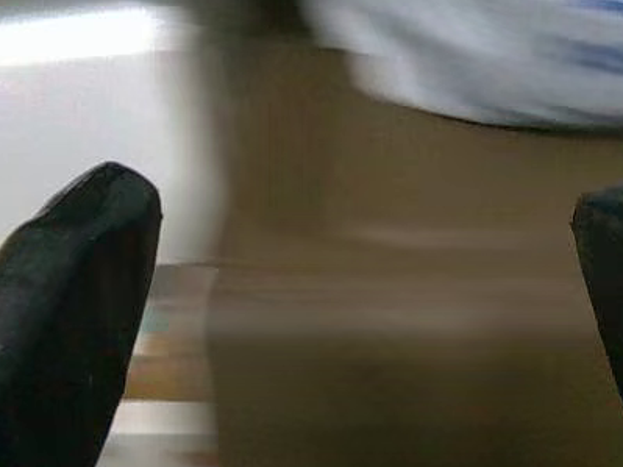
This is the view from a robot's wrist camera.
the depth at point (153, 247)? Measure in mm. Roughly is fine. 100 mm
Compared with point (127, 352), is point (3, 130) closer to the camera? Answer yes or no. No
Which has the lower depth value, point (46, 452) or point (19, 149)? Point (46, 452)
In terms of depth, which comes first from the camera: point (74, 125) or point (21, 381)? Point (21, 381)
